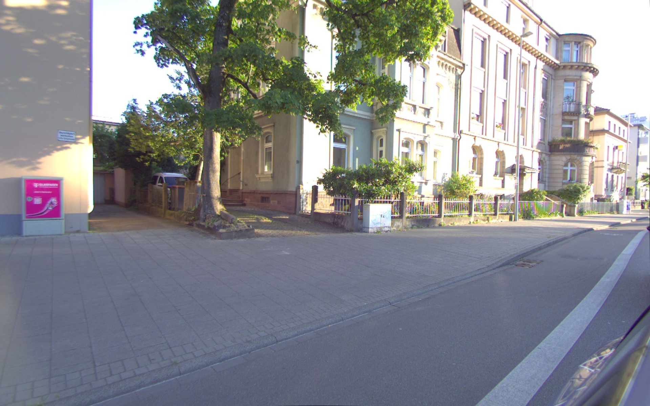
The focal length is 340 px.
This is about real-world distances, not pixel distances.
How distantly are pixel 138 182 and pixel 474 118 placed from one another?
21757 mm

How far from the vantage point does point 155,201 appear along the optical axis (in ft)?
50.6

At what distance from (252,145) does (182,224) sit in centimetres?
784

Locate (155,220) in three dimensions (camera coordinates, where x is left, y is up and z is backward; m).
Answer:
(5.88, -0.74, -11.99)

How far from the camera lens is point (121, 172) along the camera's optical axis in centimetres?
2204

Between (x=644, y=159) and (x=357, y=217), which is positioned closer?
(x=357, y=217)

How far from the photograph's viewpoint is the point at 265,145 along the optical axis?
55.5ft

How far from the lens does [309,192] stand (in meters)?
13.7

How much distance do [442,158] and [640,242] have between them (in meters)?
10.7

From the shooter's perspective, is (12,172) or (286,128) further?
(286,128)

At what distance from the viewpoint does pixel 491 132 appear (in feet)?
80.8

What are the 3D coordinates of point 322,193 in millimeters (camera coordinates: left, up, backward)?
(-71, 236, -15145)

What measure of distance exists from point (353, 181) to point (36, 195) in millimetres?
8481

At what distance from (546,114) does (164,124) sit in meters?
33.0

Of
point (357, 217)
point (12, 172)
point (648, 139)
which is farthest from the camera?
point (648, 139)

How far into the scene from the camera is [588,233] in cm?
1433

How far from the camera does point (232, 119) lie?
28.4ft

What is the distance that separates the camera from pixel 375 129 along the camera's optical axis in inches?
661

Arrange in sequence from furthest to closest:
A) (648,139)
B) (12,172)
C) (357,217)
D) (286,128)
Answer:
(648,139)
(286,128)
(357,217)
(12,172)

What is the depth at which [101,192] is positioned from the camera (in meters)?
25.6

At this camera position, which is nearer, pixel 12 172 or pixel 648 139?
pixel 12 172

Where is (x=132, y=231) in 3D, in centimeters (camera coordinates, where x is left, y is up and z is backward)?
(502, -83, -897)

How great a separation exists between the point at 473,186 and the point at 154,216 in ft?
58.9
